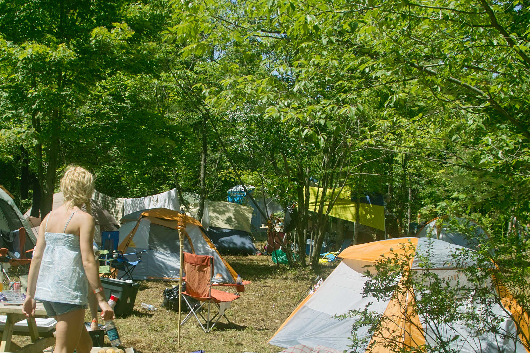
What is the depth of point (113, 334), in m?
5.487
